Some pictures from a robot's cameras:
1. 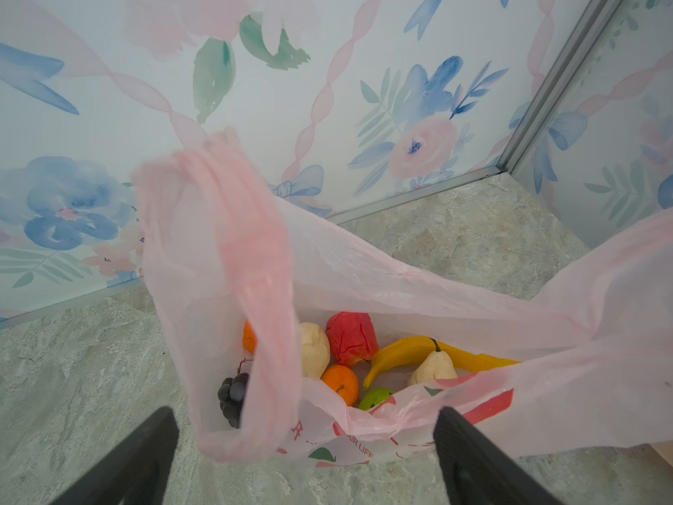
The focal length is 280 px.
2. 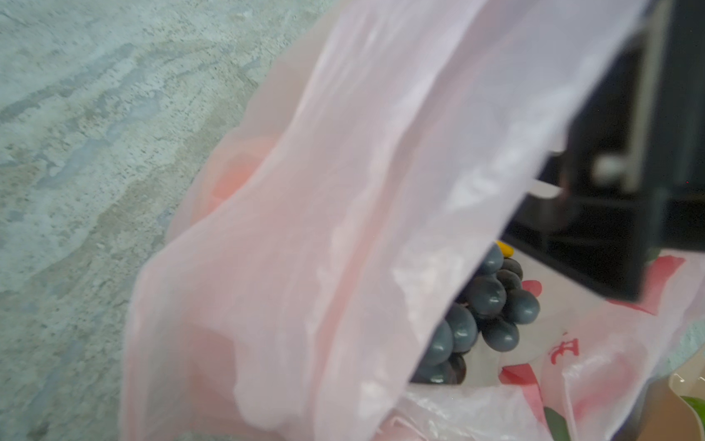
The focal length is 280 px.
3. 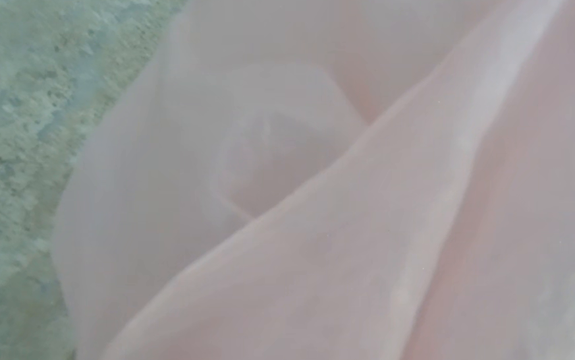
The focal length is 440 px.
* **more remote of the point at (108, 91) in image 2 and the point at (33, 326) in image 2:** The point at (108, 91) in image 2.
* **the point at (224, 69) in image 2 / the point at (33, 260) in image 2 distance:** 130 millimetres.
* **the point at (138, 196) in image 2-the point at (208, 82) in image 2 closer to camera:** The point at (138, 196) in image 2.
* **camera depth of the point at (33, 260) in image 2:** 102 millimetres.
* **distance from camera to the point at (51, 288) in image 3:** 115 millimetres.
